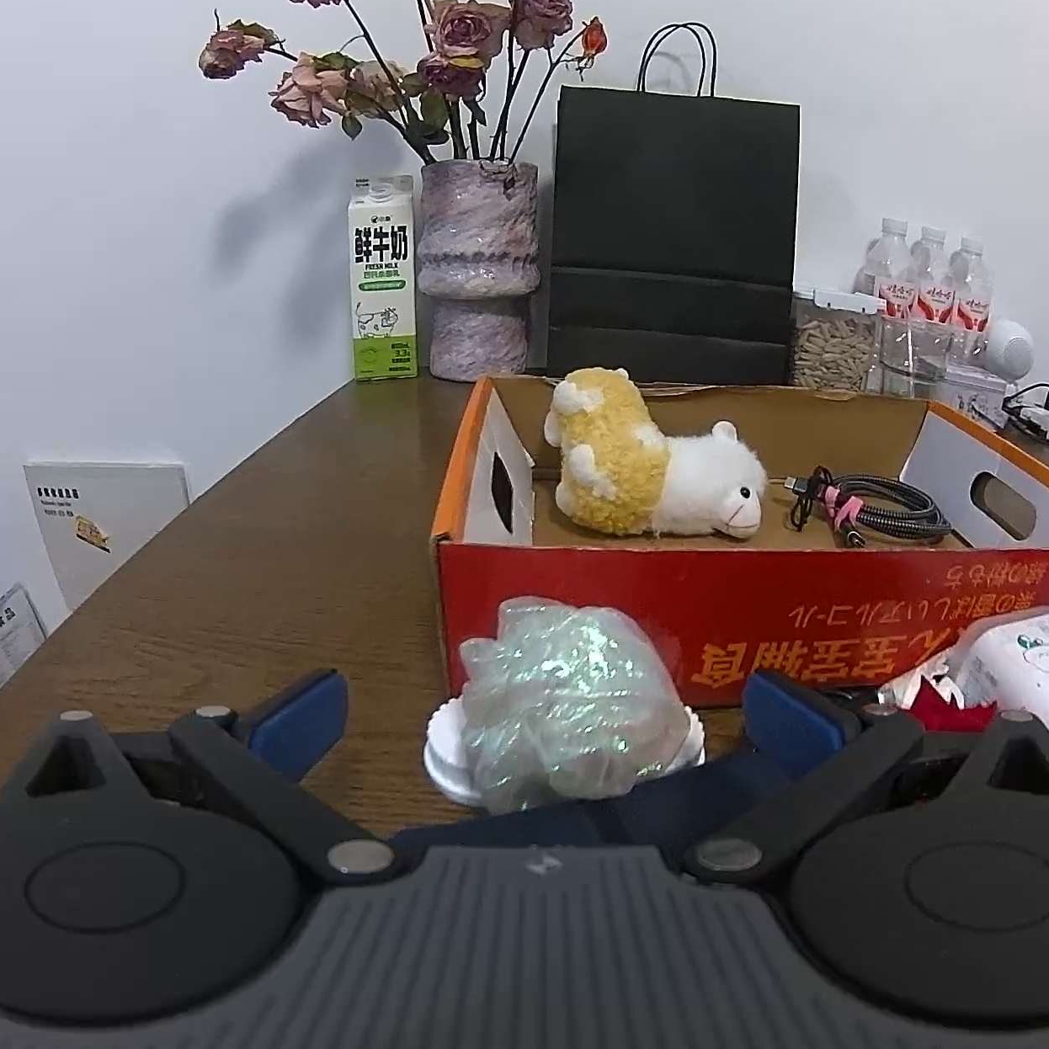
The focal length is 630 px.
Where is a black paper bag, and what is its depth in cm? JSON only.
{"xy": [674, 242], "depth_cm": 59.2}
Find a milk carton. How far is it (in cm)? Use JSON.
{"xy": [381, 284], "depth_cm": 64.4}
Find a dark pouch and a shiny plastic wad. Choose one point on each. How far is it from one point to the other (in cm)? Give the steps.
Dark pouch: pixel (552, 822), depth ≈ 15.2 cm
Shiny plastic wad: pixel (569, 705), depth ≈ 15.0 cm
Offset in the image plane ≈ 3.4 cm
Depth offset = 15.2 − 15.0 = 0.2 cm
Distance = √(offset in the image plane² + depth offset²) = √(3.4² + 0.2²) = 3.4 cm
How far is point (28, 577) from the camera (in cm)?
101.5
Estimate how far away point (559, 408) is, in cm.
35.8
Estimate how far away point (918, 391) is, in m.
0.604
